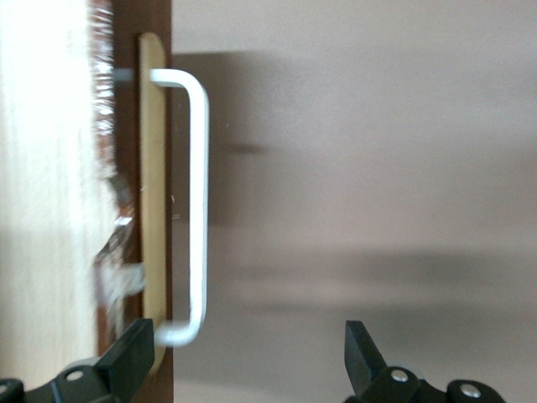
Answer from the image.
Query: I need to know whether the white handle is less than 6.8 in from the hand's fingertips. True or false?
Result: true
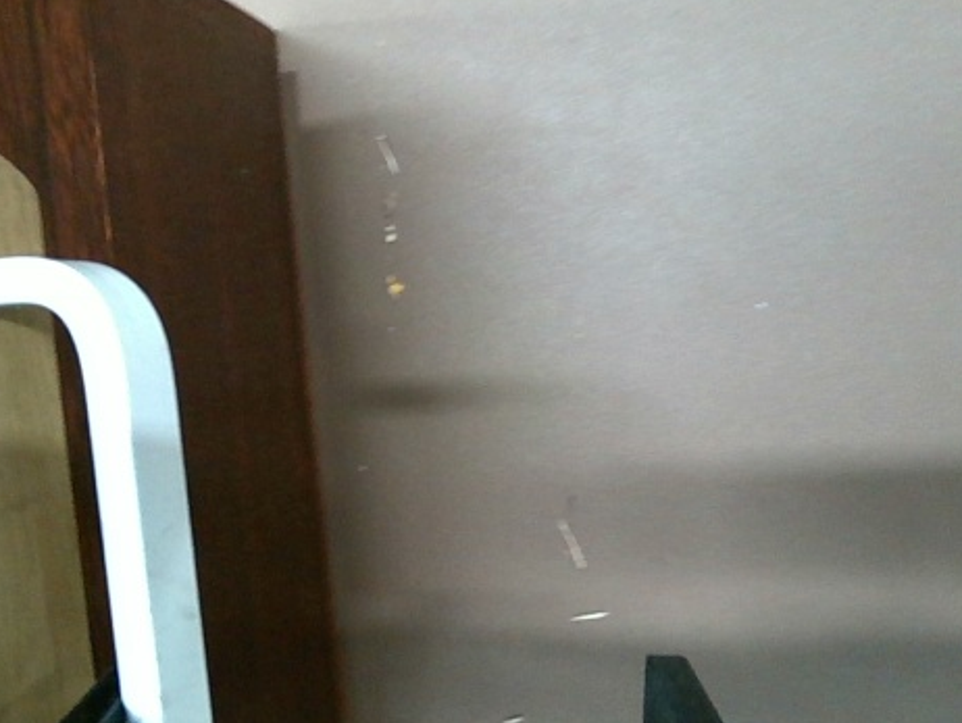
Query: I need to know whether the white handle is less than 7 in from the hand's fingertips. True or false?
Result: true
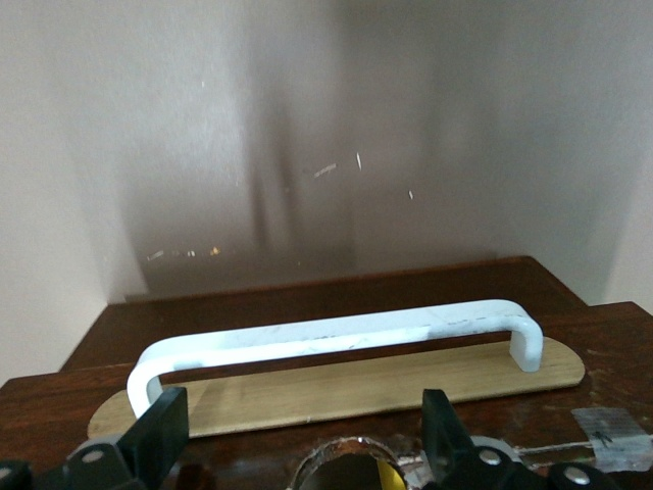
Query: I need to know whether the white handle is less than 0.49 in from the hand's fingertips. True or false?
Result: false
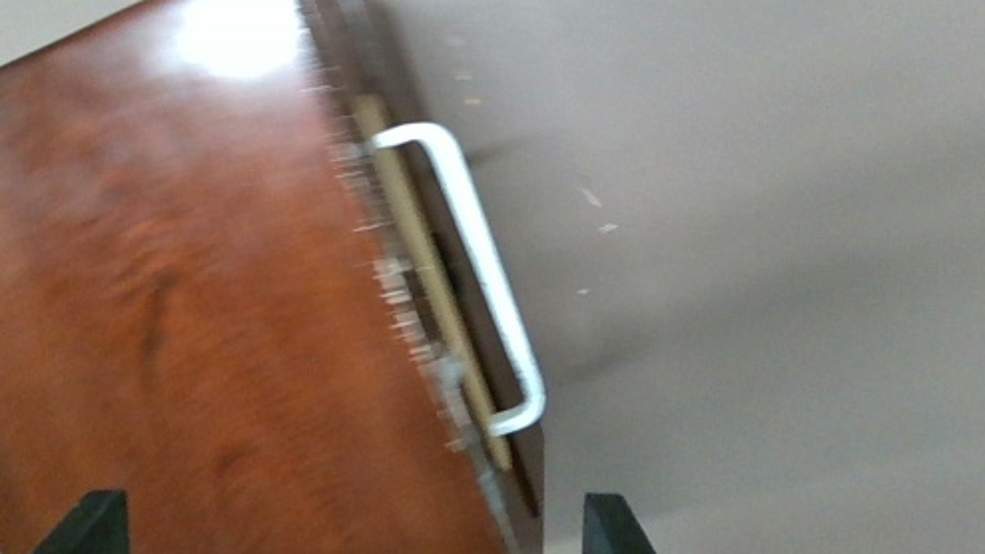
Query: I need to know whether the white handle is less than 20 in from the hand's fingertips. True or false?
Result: true
